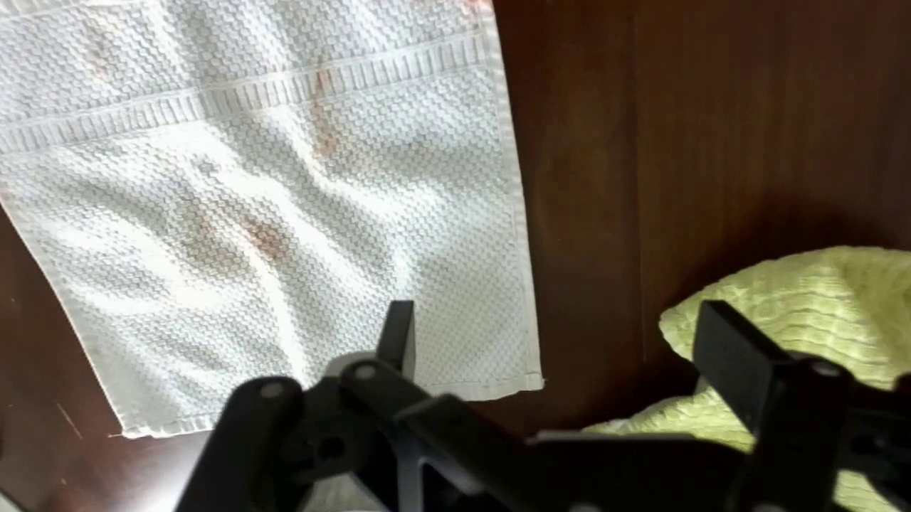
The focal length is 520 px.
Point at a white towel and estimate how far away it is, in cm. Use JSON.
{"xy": [260, 182], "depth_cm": 28.8}
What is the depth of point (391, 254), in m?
0.308
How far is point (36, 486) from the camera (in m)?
0.403
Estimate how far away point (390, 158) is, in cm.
28.2
